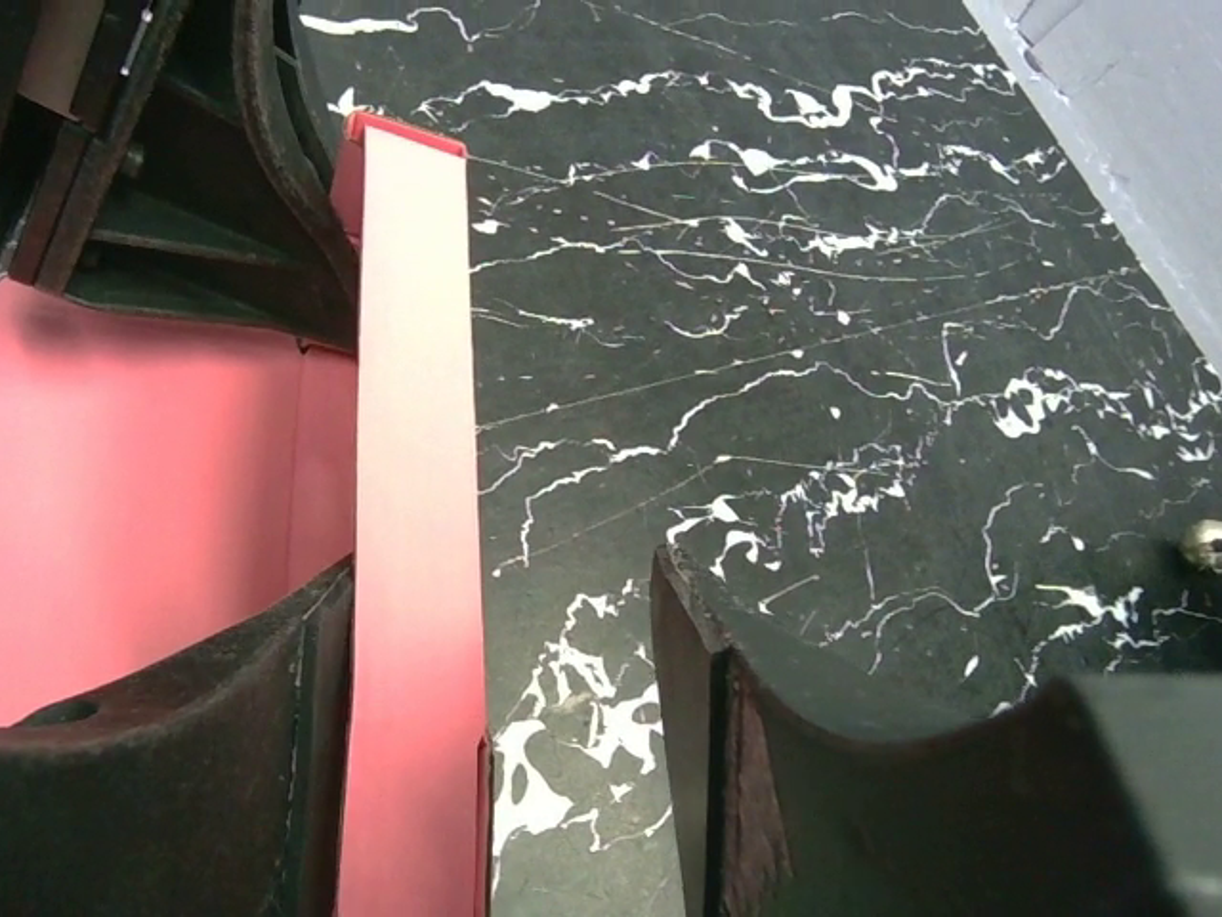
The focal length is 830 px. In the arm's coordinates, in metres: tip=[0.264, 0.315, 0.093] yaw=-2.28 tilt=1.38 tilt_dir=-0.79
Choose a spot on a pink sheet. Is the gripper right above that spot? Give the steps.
Pink sheet: at (65, 488)
Spot straight below the gripper: (412, 667)
Offset right in the image ≈ -0.087 m
Offset up in the image ≈ 0.034 m
Image right, in the arm's axes = (cos(yaw), sin(yaw)) = (cos(-2.28), sin(-2.28)) = (-0.651, -0.759)
Image up, in the arm's axes = (-sin(yaw), cos(yaw)) = (0.759, -0.651)
Move = offset right * image right + offset up * image up = -0.087 * (-0.651, -0.759) + 0.034 * (0.759, -0.651) = (0.082, 0.044) m
New position = tip + move = (0.264, 0.315) + (0.082, 0.044) = (0.346, 0.359) m
Distance to move = sqrt(0.082^2 + 0.044^2) = 0.093 m
Lined up (within 0.02 m)? 0.093 >= 0.02, so no
